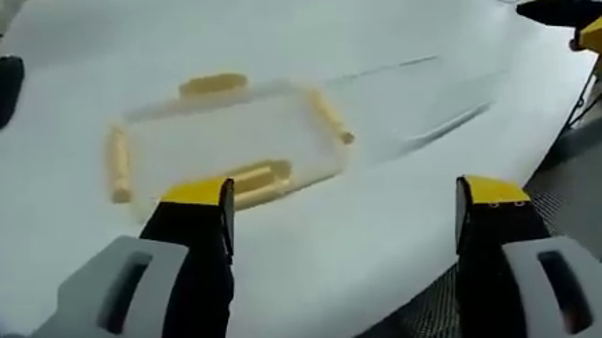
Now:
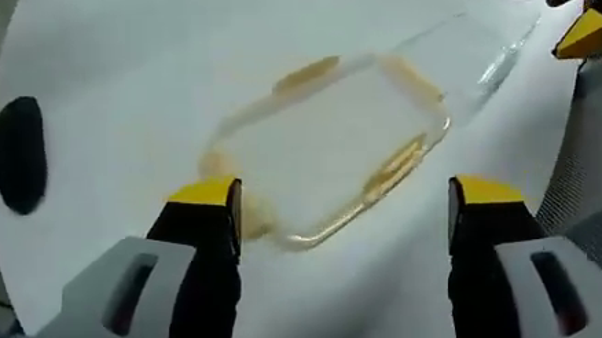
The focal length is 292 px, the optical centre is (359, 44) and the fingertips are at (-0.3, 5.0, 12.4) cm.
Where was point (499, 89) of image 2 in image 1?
[439, 140]
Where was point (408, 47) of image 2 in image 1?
[347, 82]
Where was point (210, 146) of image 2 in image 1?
[117, 128]
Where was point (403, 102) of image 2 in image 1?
[303, 136]
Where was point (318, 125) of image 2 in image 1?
[208, 135]
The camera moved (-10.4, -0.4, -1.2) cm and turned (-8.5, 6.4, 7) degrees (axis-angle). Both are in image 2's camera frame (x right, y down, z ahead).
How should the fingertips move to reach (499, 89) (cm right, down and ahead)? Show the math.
In image 1: (439, 140)
Lens distortion: too large to triangulate
Depth by eye ≈ 29.6 cm
Right of the camera ≈ 15.7 cm
Down from the camera ≈ 5.1 cm
Offset = (right, down, depth) - fingertips = (15.7, 5.1, 29.6) - (-0.3, 5.0, 12.4) = (16.0, 0.1, 17.2) cm
If I closed now, would that point be between the fingertips? no
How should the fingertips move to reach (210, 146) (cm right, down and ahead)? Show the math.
In image 1: (117, 128)
Lens distortion: too large to triangulate
Depth by eye ≈ 17.8 cm
Right of the camera ≈ -10.4 cm
Down from the camera ≈ 7.2 cm
Offset = (right, down, depth) - fingertips = (-10.4, 7.2, 17.8) - (-0.3, 5.0, 12.4) = (-10.1, 2.2, 5.4) cm
If I closed now, would that point be between the fingertips? no
